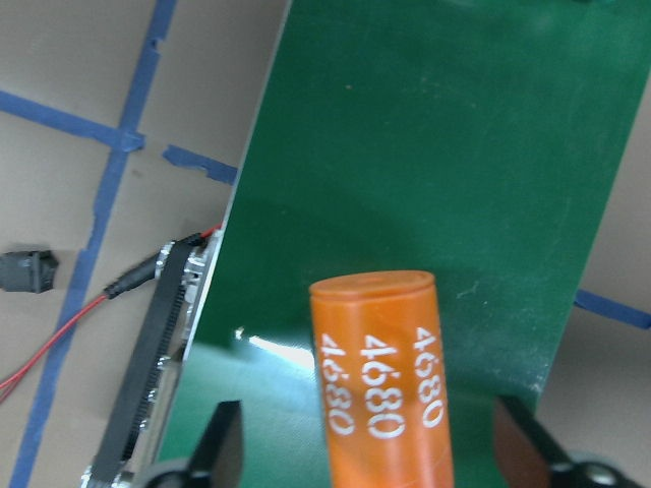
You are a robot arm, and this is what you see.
camera range to the orange cylinder at pixel [382, 386] (inches) = 6.0
the point at [576, 419] distance from lens (inches) = 11.7
further back: the point at [498, 109] or the point at [51, 100] = point at [51, 100]
dist the point at [498, 109] to the orange cylinder at pixel [382, 386] (inches) = 4.7
nearer the camera, the point at [244, 386] or the point at [163, 269] = point at [244, 386]
measured depth of the point at [528, 310] (inches) = 7.7
camera-to-point at [193, 390] distance (inches) = 7.2
